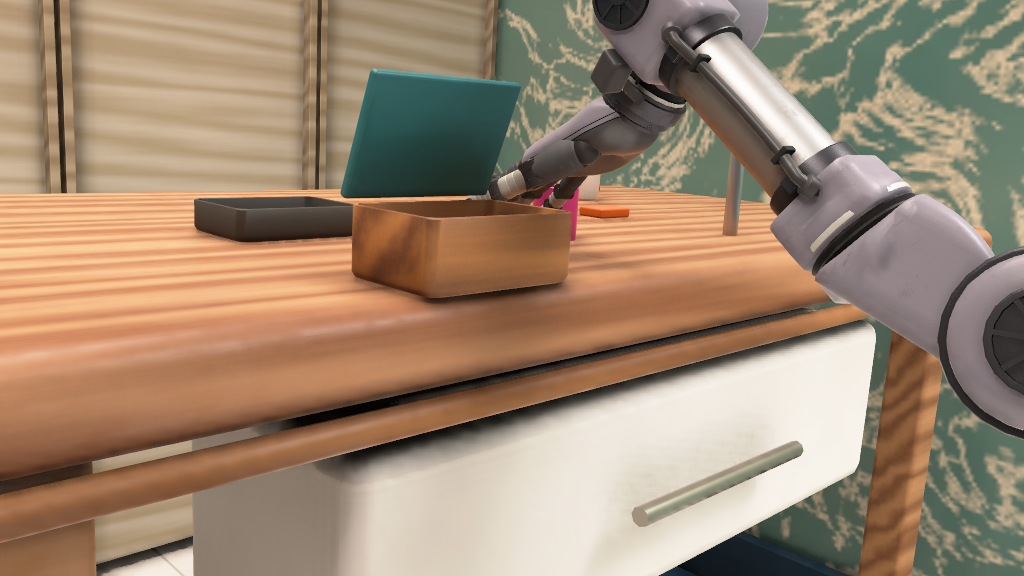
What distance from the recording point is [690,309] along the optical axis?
71.9cm

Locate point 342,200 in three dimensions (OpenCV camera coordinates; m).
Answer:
(-0.214, -0.110, 1.104)

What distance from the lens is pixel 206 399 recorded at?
0.433 meters

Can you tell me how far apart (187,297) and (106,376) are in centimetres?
11.0

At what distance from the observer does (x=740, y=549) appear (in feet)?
5.451

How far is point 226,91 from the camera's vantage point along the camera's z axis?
163.7 cm

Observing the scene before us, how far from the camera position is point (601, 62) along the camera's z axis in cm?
57.1

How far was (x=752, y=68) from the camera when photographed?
1.694 feet

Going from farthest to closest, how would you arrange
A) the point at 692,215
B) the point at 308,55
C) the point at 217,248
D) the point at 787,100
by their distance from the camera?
the point at 308,55, the point at 692,215, the point at 217,248, the point at 787,100

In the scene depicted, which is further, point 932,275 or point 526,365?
point 526,365

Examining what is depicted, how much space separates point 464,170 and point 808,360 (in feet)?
1.450

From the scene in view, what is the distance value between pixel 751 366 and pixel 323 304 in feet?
1.493

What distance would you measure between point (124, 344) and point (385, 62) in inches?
61.02

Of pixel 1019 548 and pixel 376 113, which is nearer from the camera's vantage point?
pixel 376 113

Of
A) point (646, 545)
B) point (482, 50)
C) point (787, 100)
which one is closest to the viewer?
point (787, 100)

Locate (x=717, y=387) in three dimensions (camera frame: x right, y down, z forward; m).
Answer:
(0.181, 0.087, 0.770)

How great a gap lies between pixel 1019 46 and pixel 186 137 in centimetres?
137.4

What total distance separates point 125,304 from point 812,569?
55.17 inches

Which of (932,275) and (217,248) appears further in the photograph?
(217,248)

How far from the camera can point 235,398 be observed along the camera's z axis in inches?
17.47

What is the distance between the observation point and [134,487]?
405 mm

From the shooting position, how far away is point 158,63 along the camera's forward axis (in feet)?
5.060

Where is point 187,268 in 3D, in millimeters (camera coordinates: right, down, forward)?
(-219, -13, 590)
